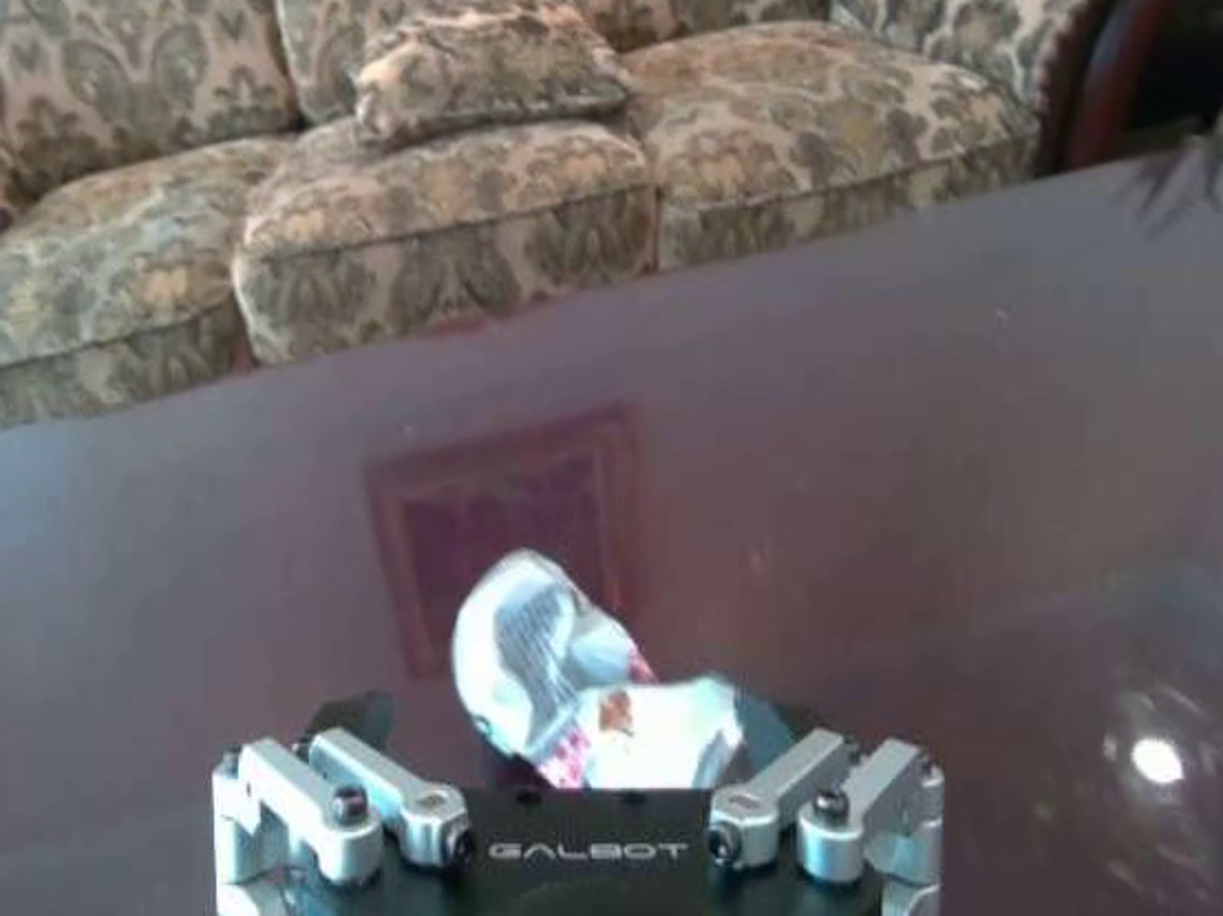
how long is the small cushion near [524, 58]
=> 38.2 cm
